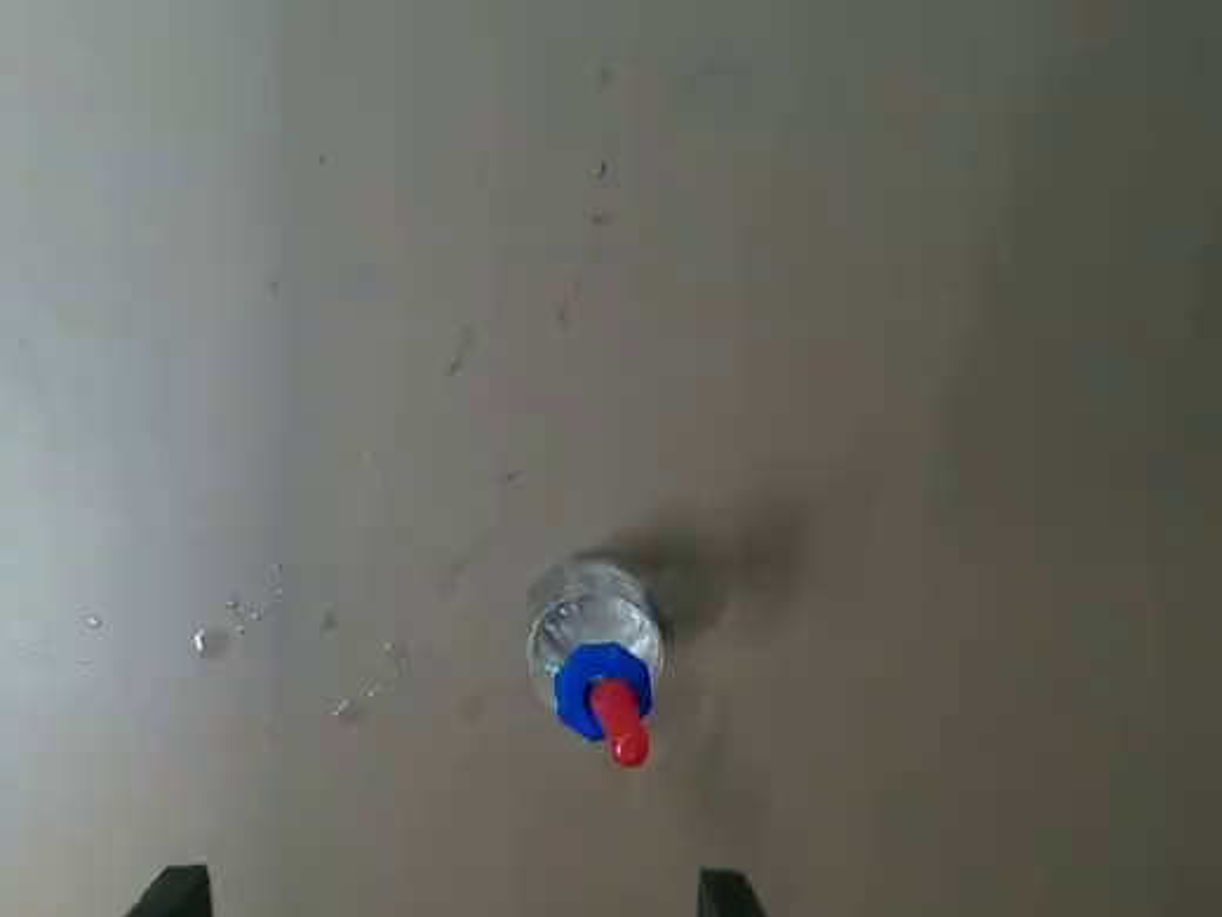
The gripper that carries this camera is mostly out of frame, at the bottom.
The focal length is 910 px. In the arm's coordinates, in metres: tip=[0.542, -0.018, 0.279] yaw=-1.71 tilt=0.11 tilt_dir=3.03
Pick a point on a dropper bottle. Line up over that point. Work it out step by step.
Dropper bottle: pixel (595, 661)
Going straight down, the gripper lands at: (492, 551)
Error right in the picture ≈ 0.039 m
Error up in the picture ≈ -0.019 m
Picture right, in the arm's axes = (cos(yaw), sin(yaw)) = (cos(-1.71), sin(-1.71)) = (-0.139, -0.990)
Picture up, in the arm's axes = (-sin(yaw), cos(yaw)) = (0.990, -0.139)
Move = error right · picture right + error up · picture up = 0.039 · (-0.139, -0.990) + (-0.019) · (0.990, -0.139) = (-0.024, -0.036) m
New position = tip + move = (0.542, -0.018) + (-0.024, -0.036) = (0.518, -0.054) m
Distance to move = √((-0.024)² + (-0.036)²) = 0.043 m
Lined up before the move (within 0.02 m)? 0.043 ≥ 0.02, so no
